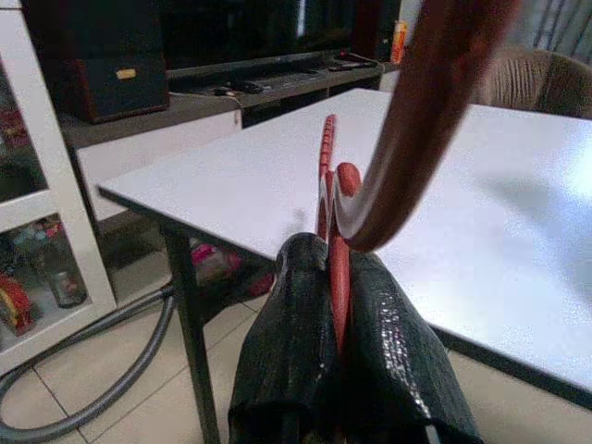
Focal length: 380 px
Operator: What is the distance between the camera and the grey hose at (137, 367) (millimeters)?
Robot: 942 millimeters
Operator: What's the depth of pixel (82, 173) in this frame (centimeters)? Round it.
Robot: 90 centimeters
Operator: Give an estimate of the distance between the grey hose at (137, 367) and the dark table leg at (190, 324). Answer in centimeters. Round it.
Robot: 48 centimeters
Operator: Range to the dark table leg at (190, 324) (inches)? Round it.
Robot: 23 inches
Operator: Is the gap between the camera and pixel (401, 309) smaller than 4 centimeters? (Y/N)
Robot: N
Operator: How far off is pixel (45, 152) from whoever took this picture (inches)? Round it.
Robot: 32 inches
